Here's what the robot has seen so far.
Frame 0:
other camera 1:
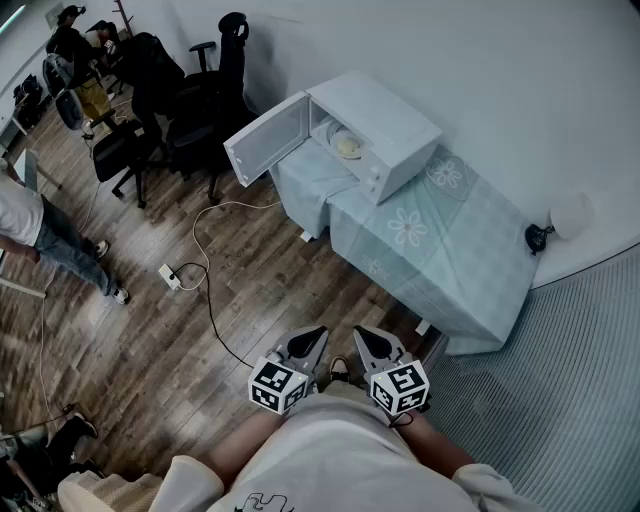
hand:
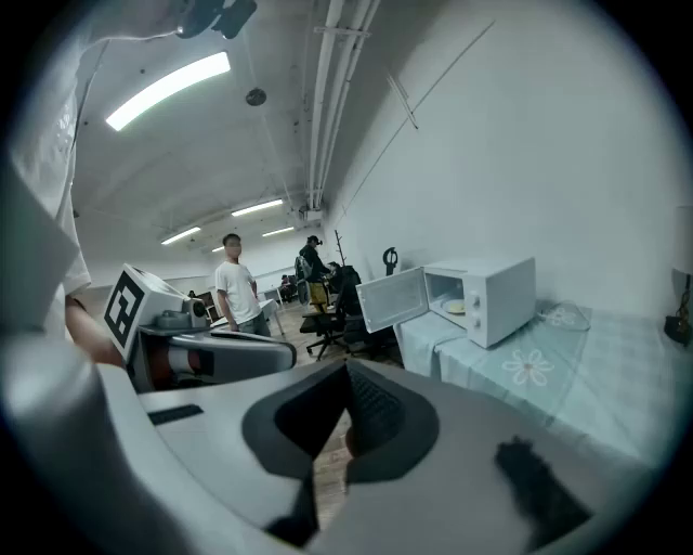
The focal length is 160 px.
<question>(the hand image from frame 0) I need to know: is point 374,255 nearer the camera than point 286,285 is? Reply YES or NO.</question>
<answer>YES</answer>
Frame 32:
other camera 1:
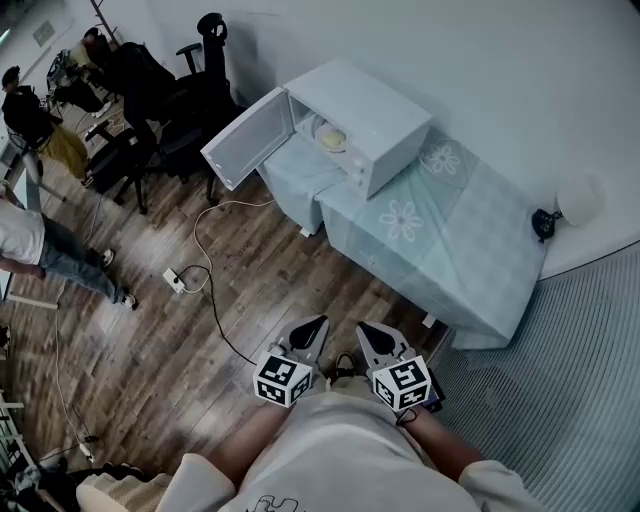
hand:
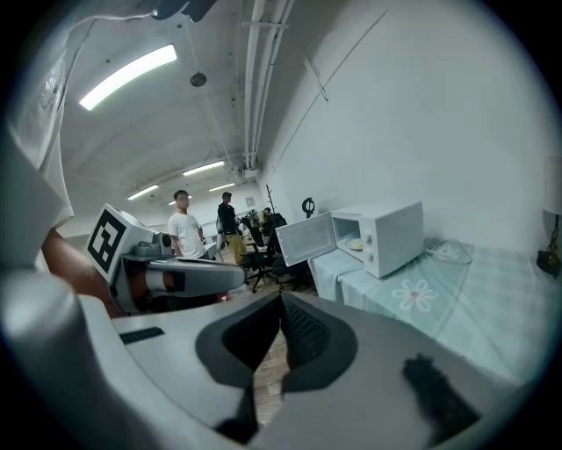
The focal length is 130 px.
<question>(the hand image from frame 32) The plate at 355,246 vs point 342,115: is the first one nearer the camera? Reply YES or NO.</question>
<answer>YES</answer>
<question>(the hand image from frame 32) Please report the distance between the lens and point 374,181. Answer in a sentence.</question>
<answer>Point 374,181 lies at roughly 0.85 meters from the camera.</answer>
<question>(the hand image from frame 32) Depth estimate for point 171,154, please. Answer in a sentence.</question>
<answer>The range from the camera to point 171,154 is 2.80 meters.</answer>
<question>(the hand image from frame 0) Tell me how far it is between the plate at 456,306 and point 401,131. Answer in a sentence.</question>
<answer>Point 401,131 lies at a distance from the plate at 456,306 of about 1.45 meters.</answer>
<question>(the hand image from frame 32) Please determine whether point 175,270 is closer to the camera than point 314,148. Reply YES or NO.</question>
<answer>YES</answer>
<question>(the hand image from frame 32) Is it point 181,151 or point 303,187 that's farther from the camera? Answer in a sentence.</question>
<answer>Between point 181,151 and point 303,187, the more distant from the lens is point 181,151.</answer>
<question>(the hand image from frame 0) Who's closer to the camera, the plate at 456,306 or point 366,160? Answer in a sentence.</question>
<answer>Looking at the plate at 456,306 and point 366,160, the camera sits closer to the plate at 456,306.</answer>
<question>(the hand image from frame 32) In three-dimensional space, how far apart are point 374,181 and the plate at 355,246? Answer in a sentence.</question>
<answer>Measured point to point, point 374,181 and the plate at 355,246 are 0.56 meters apart.</answer>
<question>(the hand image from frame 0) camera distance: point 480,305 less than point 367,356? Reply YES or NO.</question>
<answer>YES</answer>
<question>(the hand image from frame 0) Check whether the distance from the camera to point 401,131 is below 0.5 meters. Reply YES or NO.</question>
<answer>NO</answer>
